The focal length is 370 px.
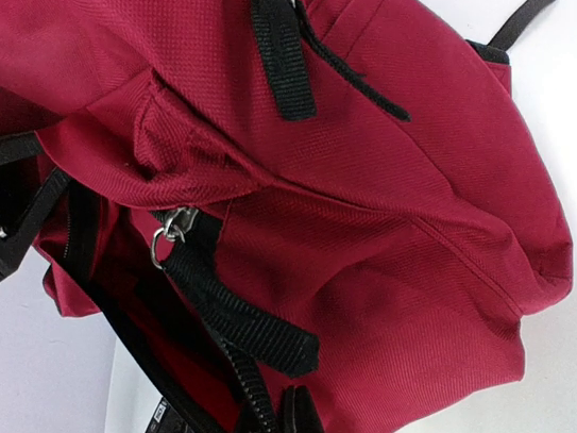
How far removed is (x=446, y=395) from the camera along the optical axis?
5.28 inches

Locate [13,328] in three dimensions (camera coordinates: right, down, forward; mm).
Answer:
(-471, 191, 485)

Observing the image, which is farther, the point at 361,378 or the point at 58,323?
the point at 58,323

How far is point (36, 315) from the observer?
523 millimetres

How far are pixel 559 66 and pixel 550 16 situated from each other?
0.067 metres

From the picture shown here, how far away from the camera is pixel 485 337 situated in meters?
0.135

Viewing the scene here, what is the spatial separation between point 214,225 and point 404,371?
9.1 cm

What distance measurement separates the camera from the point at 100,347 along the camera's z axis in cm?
59.3

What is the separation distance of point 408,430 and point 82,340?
584 mm

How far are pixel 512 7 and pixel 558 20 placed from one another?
0.056 metres

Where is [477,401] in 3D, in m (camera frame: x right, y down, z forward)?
(0.124, 0.122, 0.198)

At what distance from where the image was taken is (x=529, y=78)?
251 millimetres

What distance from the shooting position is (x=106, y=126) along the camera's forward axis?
0.122m

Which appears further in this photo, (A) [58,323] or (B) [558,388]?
(A) [58,323]

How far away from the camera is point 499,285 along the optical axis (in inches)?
5.32

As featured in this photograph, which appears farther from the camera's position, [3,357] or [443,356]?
[3,357]

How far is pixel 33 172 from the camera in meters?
0.158
